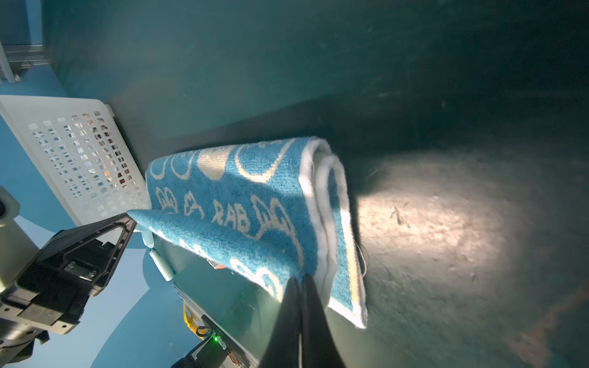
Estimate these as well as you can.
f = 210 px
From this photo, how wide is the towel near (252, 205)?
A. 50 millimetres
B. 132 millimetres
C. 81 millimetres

C.

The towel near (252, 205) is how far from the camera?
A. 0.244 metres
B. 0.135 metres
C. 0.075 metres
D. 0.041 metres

B.

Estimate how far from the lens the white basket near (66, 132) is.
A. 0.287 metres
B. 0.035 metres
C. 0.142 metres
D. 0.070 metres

A.

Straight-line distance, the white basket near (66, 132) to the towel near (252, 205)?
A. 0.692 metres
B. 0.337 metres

B.

